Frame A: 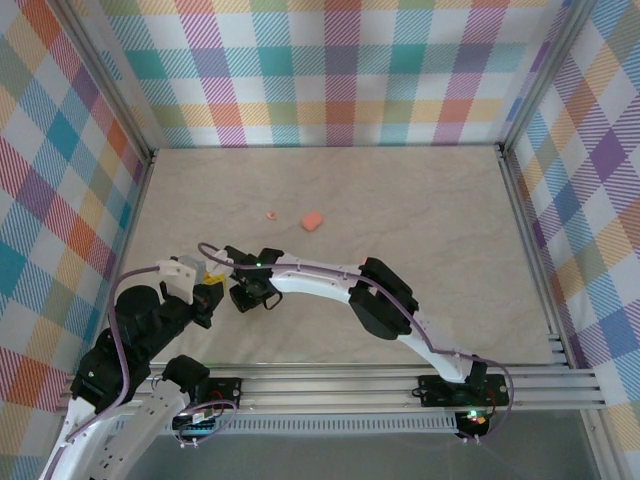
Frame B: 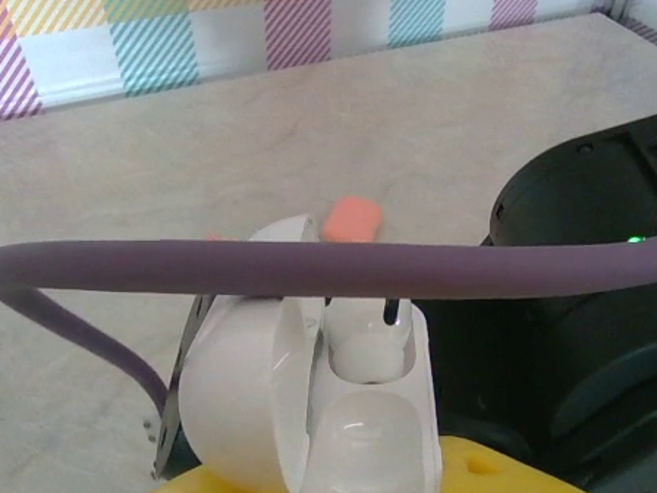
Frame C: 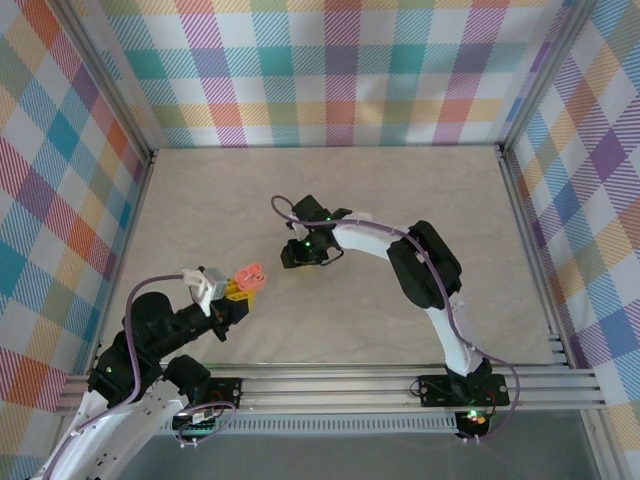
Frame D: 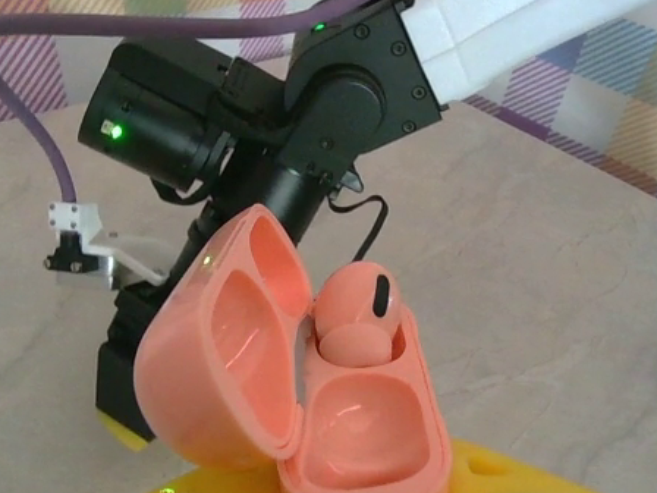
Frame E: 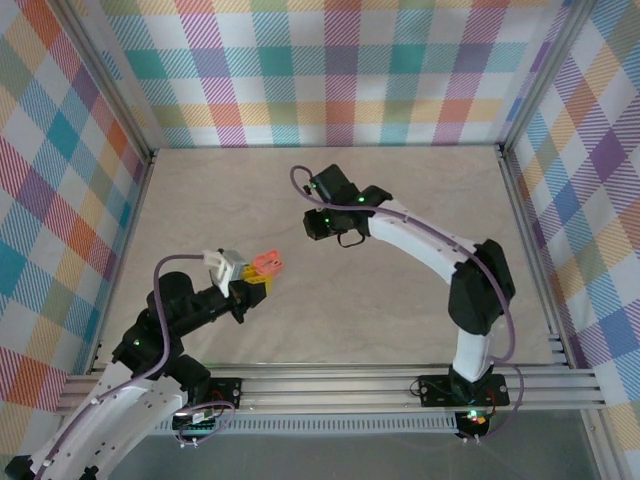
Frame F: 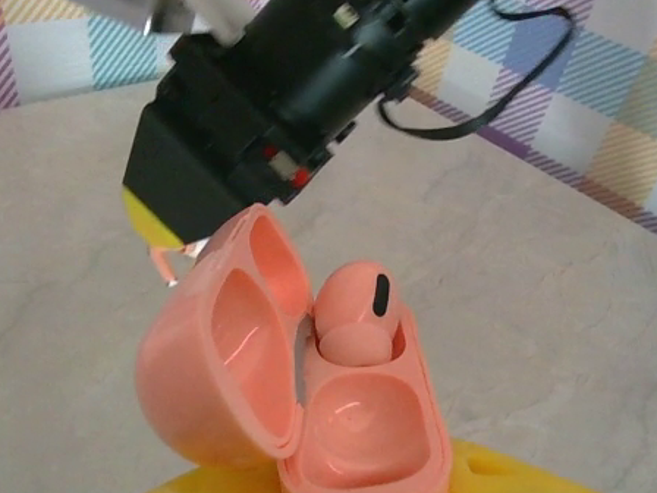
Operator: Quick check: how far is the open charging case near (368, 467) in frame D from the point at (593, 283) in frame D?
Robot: About 54.2 centimeters.
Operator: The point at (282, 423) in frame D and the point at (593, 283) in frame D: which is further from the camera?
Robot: Looks like the point at (593, 283) in frame D.
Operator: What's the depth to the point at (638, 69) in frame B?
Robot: Estimated at 76.2 centimeters.
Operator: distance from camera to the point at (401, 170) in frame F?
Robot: About 68.0 centimeters from the camera.
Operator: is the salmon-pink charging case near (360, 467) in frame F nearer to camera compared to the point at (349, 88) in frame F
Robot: yes
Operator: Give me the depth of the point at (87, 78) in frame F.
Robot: Close to 69.9 centimeters.
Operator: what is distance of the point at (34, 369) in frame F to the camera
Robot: Depth: 38.7 centimeters.
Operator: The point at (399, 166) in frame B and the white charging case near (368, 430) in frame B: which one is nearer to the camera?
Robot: The white charging case near (368, 430) in frame B is in front.
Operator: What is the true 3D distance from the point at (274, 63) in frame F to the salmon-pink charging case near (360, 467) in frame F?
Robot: I'd say 17.7 centimeters.
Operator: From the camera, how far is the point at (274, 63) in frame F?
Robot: Somewhere near 21.7 centimeters.
